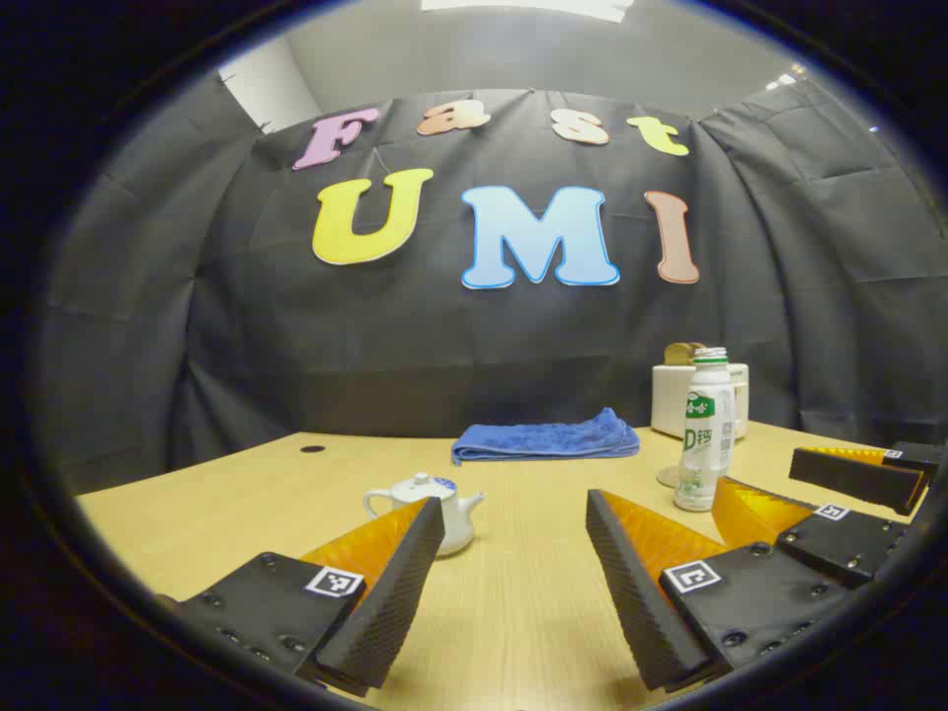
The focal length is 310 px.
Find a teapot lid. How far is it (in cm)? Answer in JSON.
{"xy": [419, 487], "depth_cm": 26.3}
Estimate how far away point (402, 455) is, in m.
0.606
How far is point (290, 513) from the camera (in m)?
0.298
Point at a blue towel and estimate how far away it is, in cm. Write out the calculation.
Pixel: (598, 437)
Edges: (457, 439), (633, 431)
Apparent size = sqrt((633 - 457)^2 + (439 - 431)^2) = 176 px
Actual size ≈ 36.1 cm
Depth = focal length * actual size / apparent size = 310 * 36.1 / 176 = 63.6 cm
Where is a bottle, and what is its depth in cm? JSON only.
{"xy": [708, 408], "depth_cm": 27.7}
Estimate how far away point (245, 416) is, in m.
0.694
